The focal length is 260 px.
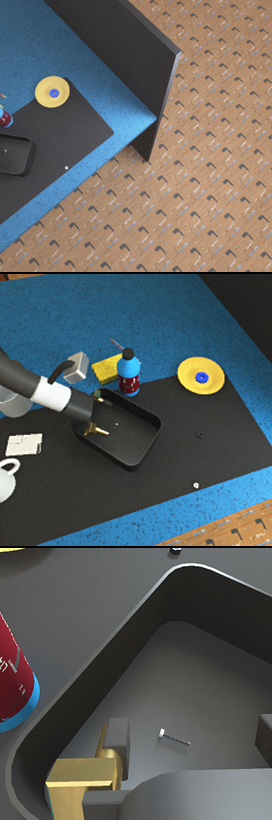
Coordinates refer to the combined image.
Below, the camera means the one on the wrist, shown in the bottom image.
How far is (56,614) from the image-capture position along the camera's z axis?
253 millimetres

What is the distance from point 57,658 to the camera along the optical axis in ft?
0.75

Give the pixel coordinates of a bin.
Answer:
(195, 685)

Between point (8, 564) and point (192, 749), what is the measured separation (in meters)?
0.27

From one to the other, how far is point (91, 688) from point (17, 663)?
48 millimetres

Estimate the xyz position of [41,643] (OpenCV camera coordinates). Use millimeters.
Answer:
(-84, -37, 236)

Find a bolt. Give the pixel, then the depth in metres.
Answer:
(173, 738), 0.192 metres

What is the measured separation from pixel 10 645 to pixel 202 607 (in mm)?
160

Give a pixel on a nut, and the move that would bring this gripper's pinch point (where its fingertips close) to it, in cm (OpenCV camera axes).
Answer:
(175, 550), offset (1.5, -18.2, 16.4)

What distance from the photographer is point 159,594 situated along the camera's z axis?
19.8cm

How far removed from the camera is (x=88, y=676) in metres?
0.16

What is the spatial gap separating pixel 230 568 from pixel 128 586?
12.7cm

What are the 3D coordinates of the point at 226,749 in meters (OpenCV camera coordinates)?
(0.069, 0.049, 0.195)

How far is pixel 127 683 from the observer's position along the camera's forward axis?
0.22 m

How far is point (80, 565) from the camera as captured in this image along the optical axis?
0.951ft

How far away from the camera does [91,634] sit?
244mm

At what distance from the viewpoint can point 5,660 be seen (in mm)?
151
